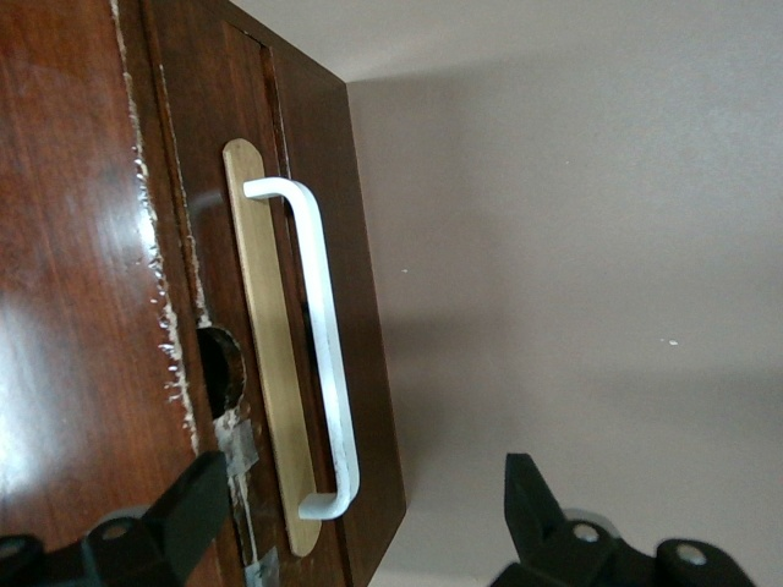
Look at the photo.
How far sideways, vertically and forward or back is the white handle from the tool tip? left by 2.7 centimetres, down by 4.7 centimetres and forward by 6.6 centimetres
